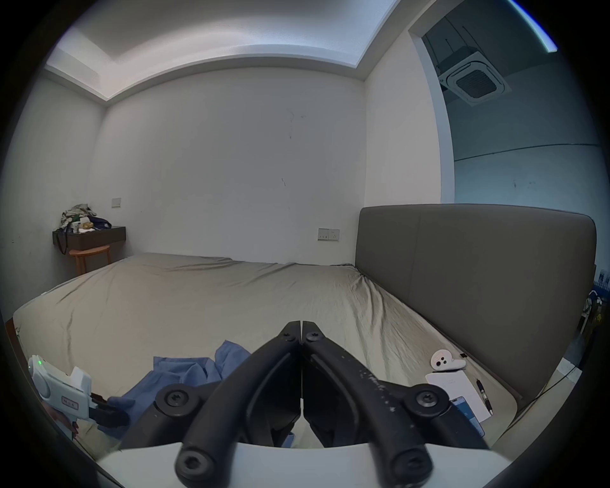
The camera's distance to the point at (285, 175) comes out to 1.36 meters.
The camera's distance to the point at (427, 360) comes out to 0.40 meters.
The camera's distance to the point at (152, 187) comes out to 1.21 meters.
